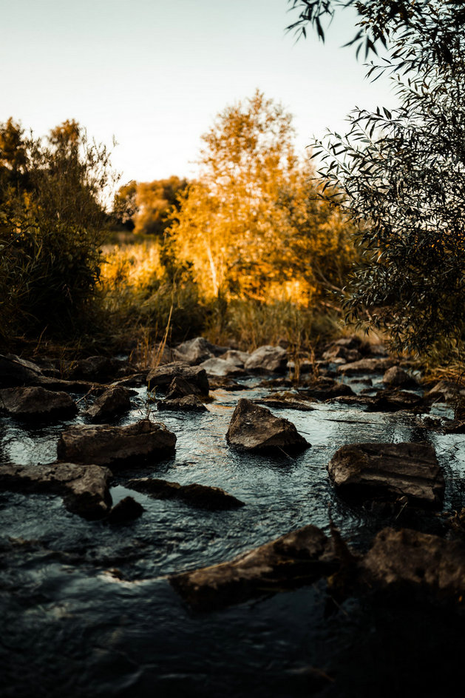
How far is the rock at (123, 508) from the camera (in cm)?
294.1
